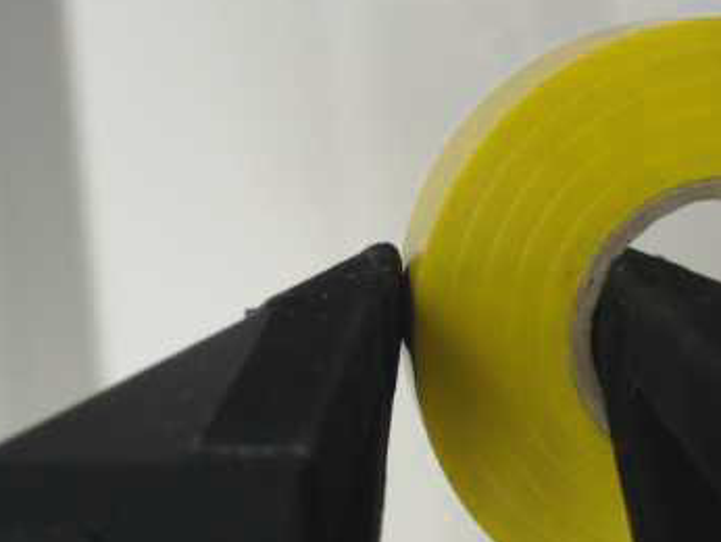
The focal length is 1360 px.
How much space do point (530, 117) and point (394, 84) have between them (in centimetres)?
9.3

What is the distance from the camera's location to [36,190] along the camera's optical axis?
22.1 cm

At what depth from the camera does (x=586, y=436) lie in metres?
0.147

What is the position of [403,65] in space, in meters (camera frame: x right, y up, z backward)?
(0.007, 0.035, -0.231)

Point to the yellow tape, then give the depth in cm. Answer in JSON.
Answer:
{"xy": [719, 105], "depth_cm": 14.3}

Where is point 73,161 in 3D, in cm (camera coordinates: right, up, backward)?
(-4.7, 1.8, -22.3)

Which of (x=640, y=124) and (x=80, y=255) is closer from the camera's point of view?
(x=640, y=124)

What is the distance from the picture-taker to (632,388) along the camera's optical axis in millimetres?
133

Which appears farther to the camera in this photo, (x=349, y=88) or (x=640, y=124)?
(x=349, y=88)

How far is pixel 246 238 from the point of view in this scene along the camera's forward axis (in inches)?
8.96

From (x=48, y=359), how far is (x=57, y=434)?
0.435 ft

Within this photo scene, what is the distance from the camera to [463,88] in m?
0.234

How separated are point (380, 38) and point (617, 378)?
0.107m

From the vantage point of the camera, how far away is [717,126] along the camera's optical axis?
0.143 metres

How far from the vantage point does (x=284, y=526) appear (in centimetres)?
8.4

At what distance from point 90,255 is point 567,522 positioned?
104 millimetres

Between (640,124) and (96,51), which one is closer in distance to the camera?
(640,124)

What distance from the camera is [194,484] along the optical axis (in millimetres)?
84
